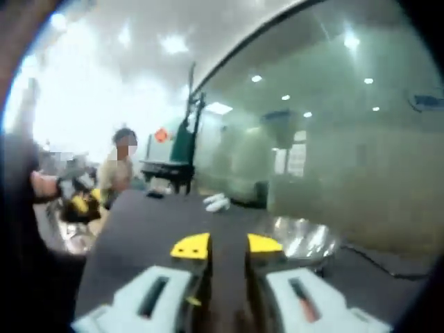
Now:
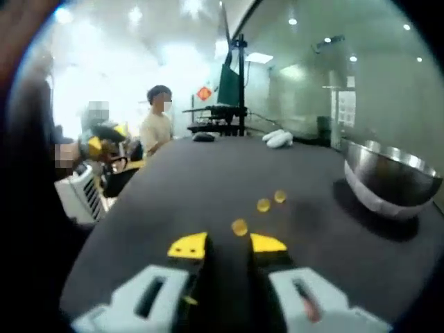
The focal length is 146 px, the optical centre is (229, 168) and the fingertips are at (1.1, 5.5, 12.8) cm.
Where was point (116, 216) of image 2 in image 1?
[98, 251]
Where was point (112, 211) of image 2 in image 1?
[94, 247]
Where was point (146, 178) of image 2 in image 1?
[114, 225]
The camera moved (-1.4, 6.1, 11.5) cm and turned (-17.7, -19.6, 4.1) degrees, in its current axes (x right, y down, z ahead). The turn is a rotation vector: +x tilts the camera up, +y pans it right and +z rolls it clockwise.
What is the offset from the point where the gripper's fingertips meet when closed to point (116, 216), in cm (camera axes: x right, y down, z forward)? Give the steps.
In image 1: (98, 251)
Lens distortion: too large to triangulate
Estimated depth ≈ 14.1 cm
Right of the camera ≈ -14.7 cm
Down from the camera ≈ 6.3 cm
From the fingertips = (right, down, depth) - fingertips = (-14.7, 6.3, 14.1) - (1.1, 5.5, 12.8) = (-15.8, 0.8, 1.3) cm
Between the fingers? no
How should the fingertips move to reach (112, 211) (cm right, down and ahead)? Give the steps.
In image 1: (94, 247)
Lens distortion: too large to triangulate
Estimated depth ≈ 14.8 cm
Right of the camera ≈ -16.2 cm
Down from the camera ≈ 6.1 cm
From the fingertips = (right, down, depth) - fingertips = (-16.2, 6.1, 14.8) - (1.1, 5.5, 12.8) = (-17.3, 0.6, 2.0) cm
Between the fingers? no
